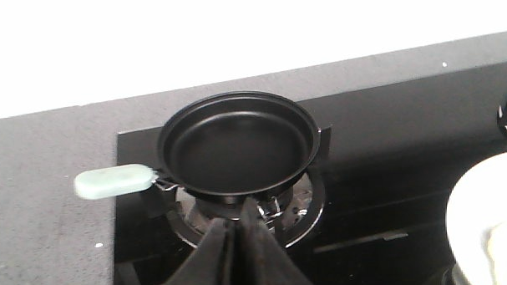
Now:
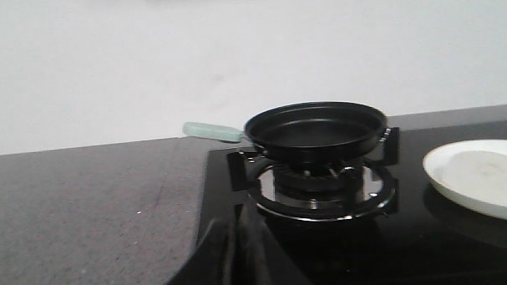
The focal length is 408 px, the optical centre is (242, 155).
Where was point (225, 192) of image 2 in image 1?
[141, 209]
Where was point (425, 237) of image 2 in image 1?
[357, 274]
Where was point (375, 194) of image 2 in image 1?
[305, 210]
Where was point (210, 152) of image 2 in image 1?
[118, 138]
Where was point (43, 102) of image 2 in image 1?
out of view
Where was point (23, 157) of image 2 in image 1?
out of view
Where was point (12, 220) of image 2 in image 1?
out of view
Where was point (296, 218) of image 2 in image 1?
hidden
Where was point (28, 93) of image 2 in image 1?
out of view
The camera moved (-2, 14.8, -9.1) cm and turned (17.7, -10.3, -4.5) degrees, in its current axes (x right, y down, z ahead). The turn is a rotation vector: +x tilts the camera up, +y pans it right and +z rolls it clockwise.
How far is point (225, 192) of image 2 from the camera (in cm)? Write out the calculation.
Match in image 1: (141, 209)
Lens distortion: small
Corrected for the turn = (141, 209) rotated by (-17.7, 10.3, 4.5) degrees = (202, 338)
Parallax in y = 338 - 192 = 146 px
Pixels from centre = 338 - 155 = 183 px
Depth = (focal length * move down - pixels from centre * move ahead) / parallax = (408 * 14.8 - 183 * (-9.1)) / 146 = (6038.4 - (-1665.3)) / 146 = 7703.7 / 146 = 52.8 cm
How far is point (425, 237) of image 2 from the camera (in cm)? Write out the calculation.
Match in image 1: (357, 274)
Lens distortion: small
Corrected for the turn = (357, 274) rotated by (-17.7, 10.3, 4.5) degrees = (452, 462)
Parallax in y = 462 - 237 = 225 px
Pixels from centre = 462 - 155 = 307 px
Depth = (focal length * move down - pixels from centre * move ahead) / parallax = (408 * 14.8 - 307 * (-9.1)) / 225 = (6038.4 - (-2793.7)) / 225 = 8832.1 / 225 = 39.3 cm
